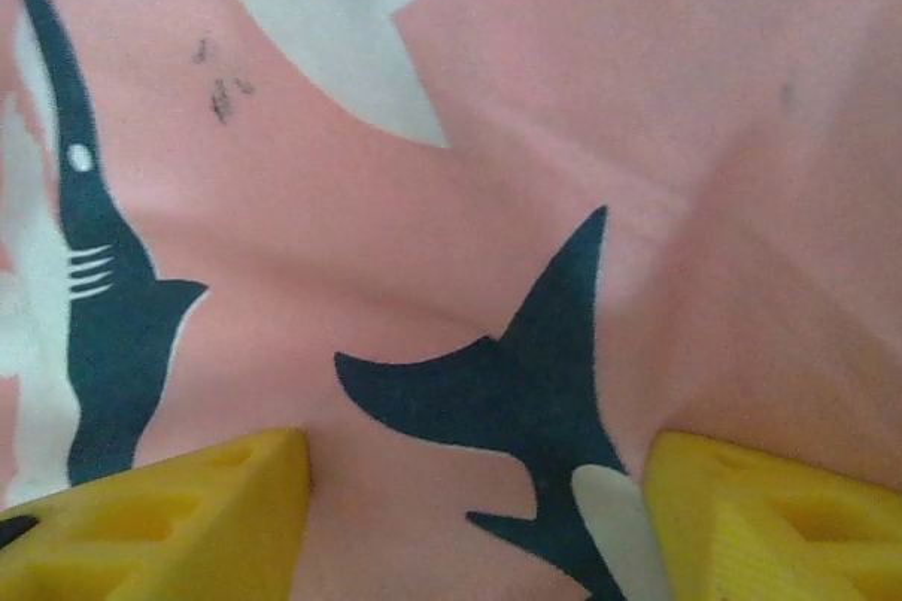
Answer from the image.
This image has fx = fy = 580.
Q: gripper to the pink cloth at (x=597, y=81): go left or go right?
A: Right.
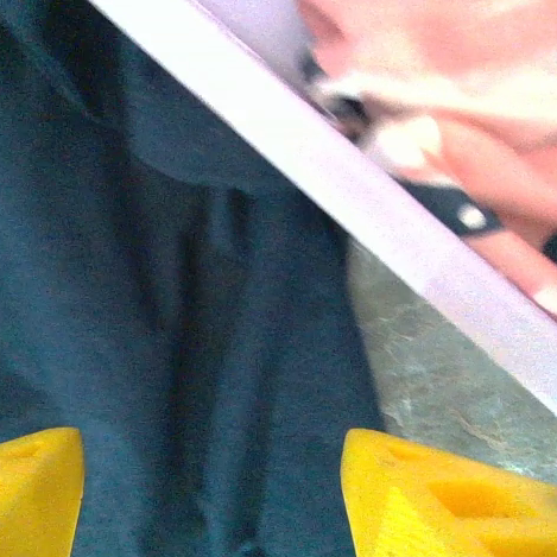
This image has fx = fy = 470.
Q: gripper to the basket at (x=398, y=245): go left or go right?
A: Right.
